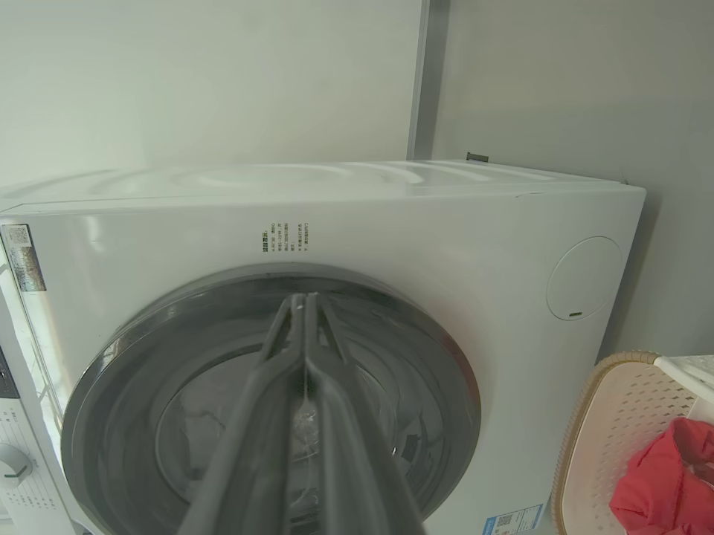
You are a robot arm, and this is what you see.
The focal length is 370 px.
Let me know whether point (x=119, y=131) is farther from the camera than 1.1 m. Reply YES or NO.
NO

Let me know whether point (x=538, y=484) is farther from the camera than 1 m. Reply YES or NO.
NO

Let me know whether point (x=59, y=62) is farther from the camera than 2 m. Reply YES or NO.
NO

